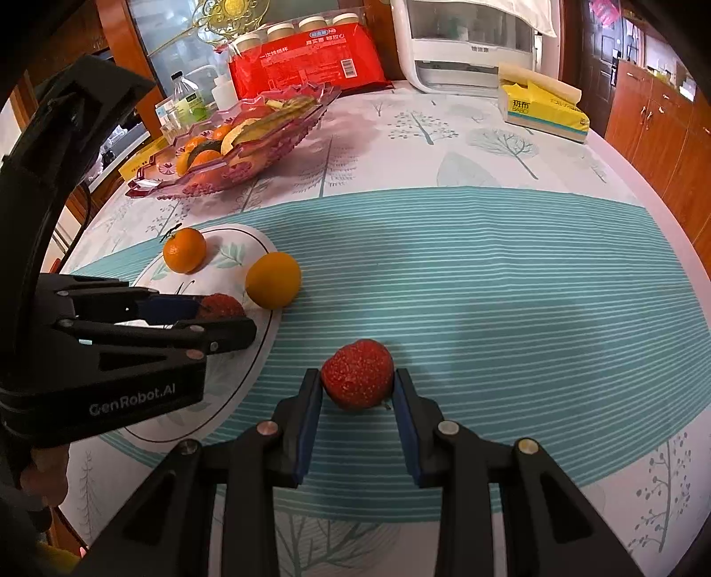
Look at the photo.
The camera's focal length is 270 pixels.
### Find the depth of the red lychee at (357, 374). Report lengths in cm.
approximately 10.9 centimetres

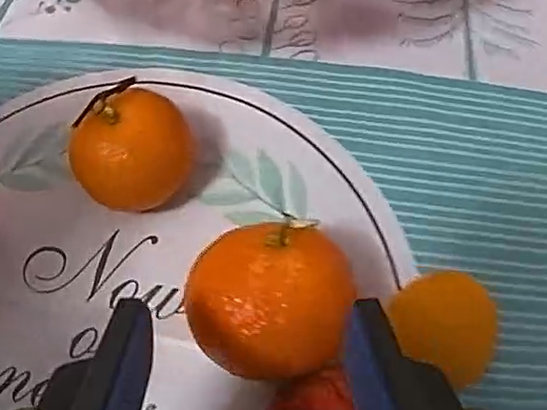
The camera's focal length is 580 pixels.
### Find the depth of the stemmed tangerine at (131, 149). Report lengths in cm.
approximately 17.2 centimetres

